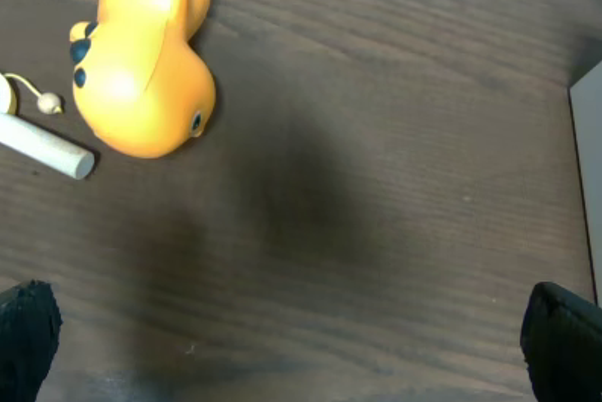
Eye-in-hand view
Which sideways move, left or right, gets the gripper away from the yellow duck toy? right
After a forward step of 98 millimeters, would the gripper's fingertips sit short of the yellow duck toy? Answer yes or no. yes
